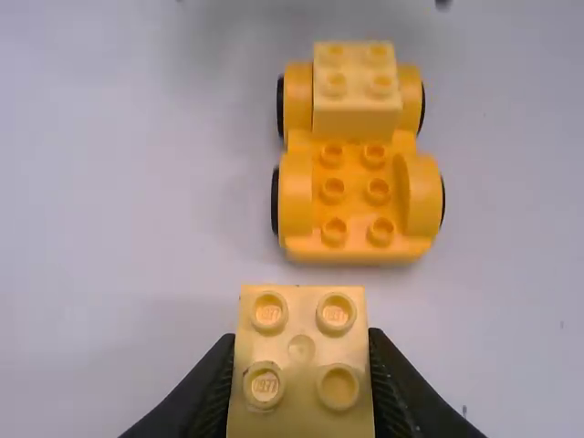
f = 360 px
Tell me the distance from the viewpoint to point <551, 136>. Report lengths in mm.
roughly 169mm
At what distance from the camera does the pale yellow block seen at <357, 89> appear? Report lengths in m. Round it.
roughly 0.13m
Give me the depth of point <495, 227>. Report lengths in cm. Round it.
roughly 15cm
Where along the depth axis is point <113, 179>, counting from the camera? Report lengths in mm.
roughly 159mm
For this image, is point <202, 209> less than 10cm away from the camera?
no
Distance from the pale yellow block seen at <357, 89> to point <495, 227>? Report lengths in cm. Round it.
roughly 8cm
